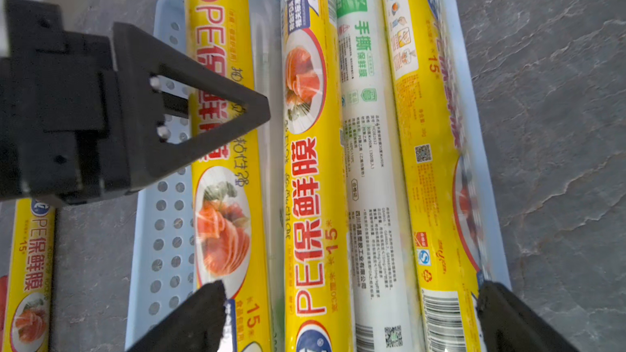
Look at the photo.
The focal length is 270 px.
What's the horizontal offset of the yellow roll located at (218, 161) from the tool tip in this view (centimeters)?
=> 7.5 cm left
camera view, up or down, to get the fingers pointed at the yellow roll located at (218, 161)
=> up
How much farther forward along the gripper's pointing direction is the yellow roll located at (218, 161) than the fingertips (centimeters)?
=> 7.4 cm
